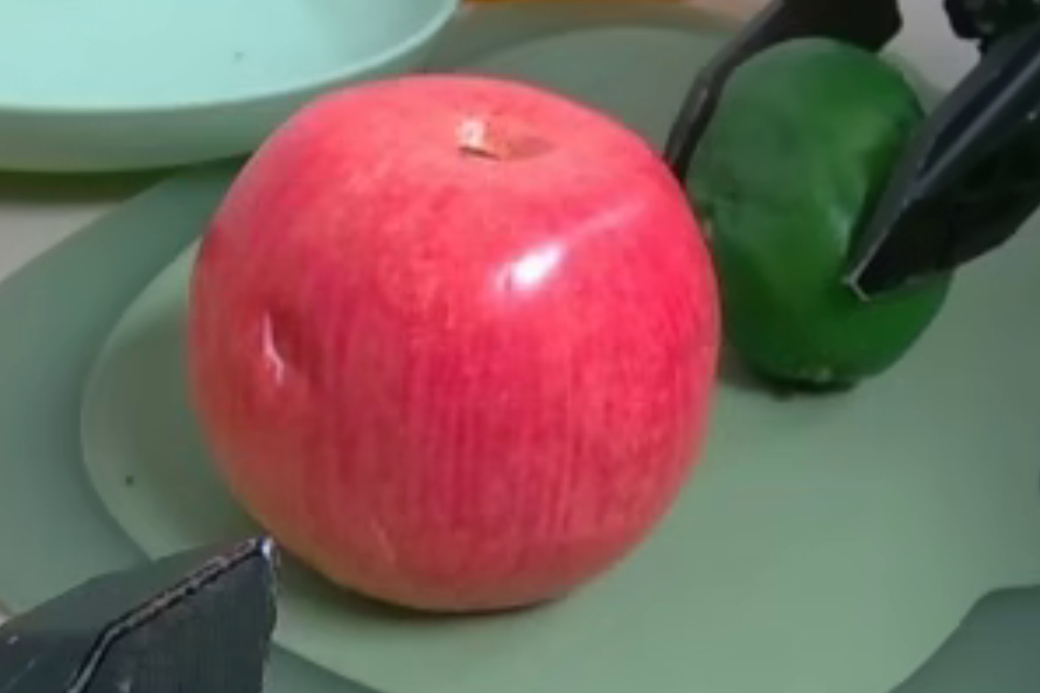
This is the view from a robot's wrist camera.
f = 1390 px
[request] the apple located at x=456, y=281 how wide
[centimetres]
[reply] Looks like 7.3 centimetres.
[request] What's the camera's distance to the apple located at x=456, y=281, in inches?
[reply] The apple located at x=456, y=281 sits about 6.8 inches away.
